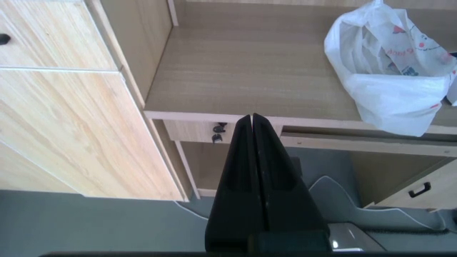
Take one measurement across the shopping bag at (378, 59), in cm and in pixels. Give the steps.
Actual size ≈ 27.6 cm
Edges: (337, 19), (435, 114)
Size in the image = √((435 − 337)² + (114 − 19)²) = 136 px
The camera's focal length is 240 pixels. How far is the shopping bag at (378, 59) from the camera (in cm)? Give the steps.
Distance from the camera = focal length × actual size / size in the image = 240 × 27.6 / 136 = 48.7 cm
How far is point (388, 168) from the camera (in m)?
0.79
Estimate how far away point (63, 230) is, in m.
0.90
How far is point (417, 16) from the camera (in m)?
0.62
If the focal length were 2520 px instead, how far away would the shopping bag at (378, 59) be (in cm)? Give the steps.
Distance from the camera = focal length × actual size / size in the image = 2520 × 27.6 / 136 = 511.4 cm
